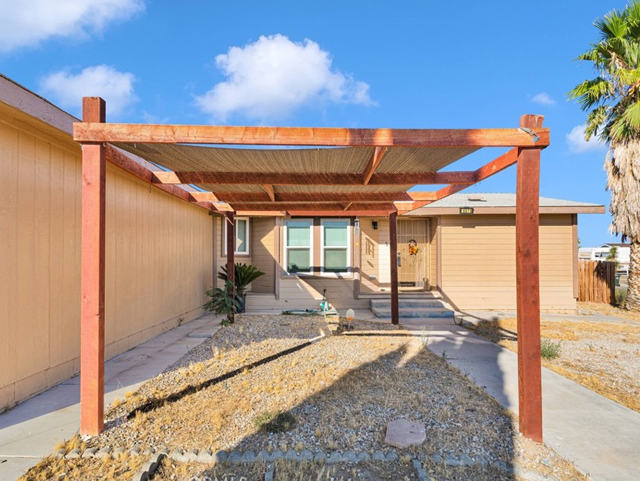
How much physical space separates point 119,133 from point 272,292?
23.8ft

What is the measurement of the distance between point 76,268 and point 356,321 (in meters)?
5.62

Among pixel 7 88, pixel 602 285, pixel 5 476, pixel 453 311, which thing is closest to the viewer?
pixel 5 476

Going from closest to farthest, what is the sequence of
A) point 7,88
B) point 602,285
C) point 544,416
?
point 7,88 < point 544,416 < point 602,285

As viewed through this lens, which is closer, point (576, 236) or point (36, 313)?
point (36, 313)

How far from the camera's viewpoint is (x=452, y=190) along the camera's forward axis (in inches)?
205

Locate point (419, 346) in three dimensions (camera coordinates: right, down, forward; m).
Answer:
(1.66, 1.76, 5.84)

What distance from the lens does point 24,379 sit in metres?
3.48

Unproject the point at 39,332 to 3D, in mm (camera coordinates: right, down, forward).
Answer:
(-3065, 1000, 3694)

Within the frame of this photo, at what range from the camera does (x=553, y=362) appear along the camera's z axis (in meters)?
5.36

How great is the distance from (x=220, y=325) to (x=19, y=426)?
178 inches

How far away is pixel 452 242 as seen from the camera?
33.2ft

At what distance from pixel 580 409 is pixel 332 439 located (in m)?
2.69

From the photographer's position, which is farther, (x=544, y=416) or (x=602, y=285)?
(x=602, y=285)

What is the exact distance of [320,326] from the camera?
24.2 ft

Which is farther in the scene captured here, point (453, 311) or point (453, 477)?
point (453, 311)

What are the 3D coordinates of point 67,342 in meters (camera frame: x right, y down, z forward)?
(-3.09, 1.25, 4.15)

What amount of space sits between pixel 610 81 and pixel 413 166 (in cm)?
898

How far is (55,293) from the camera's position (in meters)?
3.92

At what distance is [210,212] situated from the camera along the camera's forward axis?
9555 mm

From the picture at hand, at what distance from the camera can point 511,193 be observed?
13.5 meters

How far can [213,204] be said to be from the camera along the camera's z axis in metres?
6.91

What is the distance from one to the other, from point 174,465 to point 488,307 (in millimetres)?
9700
